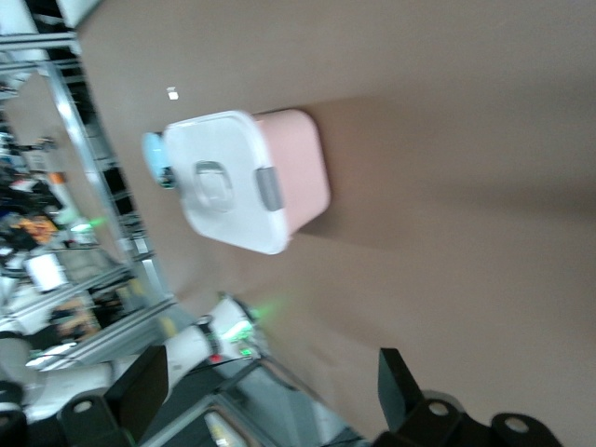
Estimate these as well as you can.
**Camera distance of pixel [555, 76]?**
36.0 centimeters

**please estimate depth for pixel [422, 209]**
53.4 centimeters

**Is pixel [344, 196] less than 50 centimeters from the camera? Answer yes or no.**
no

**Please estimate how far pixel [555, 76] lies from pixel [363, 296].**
47.0 centimeters

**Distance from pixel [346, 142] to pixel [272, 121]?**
12.6 centimeters

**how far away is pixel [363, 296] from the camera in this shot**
70.6 centimeters

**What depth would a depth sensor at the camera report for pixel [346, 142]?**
58.6 centimeters

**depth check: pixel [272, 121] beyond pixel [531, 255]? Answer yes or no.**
yes

